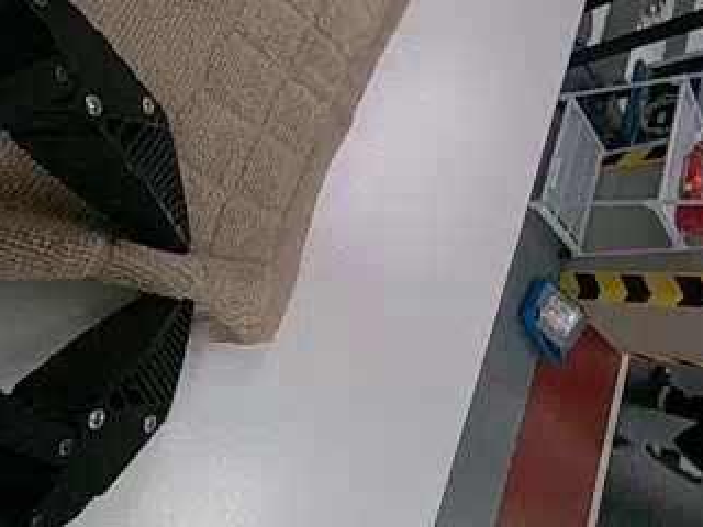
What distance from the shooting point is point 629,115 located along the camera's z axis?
2133mm

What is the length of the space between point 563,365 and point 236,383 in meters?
2.16

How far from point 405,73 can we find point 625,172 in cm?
214.4

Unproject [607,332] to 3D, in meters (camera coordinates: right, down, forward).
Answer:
(1.234, 0.334, 2.255)

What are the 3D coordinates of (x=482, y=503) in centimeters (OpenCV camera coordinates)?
(46.9, 86.3, 169.0)

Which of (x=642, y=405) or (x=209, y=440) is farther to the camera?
(x=642, y=405)

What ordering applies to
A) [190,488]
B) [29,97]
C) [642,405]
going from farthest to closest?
[642,405], [190,488], [29,97]

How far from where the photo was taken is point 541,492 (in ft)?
6.47

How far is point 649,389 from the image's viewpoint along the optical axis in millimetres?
2806

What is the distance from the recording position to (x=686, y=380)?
331.7cm

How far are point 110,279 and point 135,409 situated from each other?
4.4cm

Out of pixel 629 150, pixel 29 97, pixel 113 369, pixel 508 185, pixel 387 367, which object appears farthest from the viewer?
pixel 629 150

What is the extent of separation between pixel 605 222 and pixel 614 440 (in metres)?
1.24

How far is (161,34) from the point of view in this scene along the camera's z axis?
18.1 centimetres

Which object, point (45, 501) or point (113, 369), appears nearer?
point (45, 501)

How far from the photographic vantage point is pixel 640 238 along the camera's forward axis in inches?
72.51

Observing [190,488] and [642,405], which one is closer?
[190,488]

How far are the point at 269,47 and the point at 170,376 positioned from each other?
0.14 meters

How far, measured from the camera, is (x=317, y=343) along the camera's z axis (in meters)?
0.23

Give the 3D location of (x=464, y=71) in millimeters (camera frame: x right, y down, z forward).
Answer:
(72, -123, 300)

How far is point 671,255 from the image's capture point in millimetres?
1739

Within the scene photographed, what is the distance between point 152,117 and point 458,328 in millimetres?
215

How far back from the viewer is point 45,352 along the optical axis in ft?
0.53
